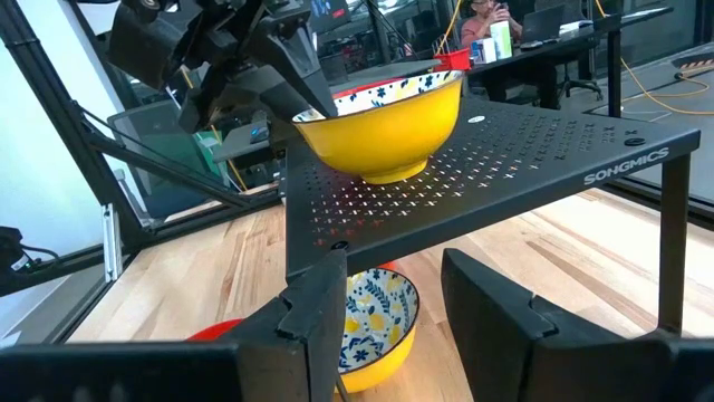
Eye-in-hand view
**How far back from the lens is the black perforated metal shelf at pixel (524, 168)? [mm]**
210 mm

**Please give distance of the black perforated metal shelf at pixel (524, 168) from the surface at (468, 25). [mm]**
2561 mm

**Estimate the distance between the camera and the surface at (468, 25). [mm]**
2407 mm

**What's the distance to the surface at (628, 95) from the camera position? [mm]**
2968 mm

